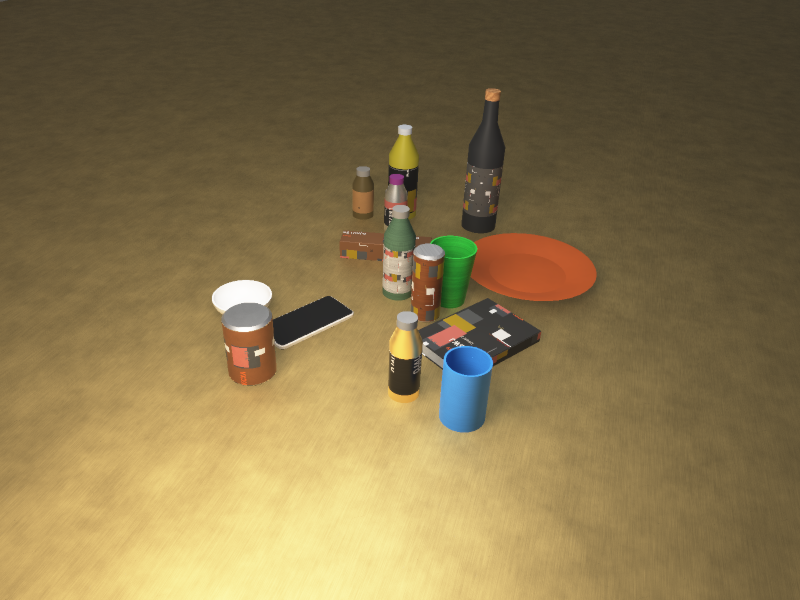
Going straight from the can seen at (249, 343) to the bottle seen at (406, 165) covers two feet.
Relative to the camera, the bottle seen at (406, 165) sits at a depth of five feet.
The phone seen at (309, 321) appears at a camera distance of four feet.
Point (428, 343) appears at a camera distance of four feet.
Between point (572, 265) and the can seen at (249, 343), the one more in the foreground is the can seen at (249, 343).
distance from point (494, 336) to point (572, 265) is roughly one foot
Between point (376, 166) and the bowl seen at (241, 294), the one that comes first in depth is the bowl seen at (241, 294).
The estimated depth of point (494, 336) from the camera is four feet.
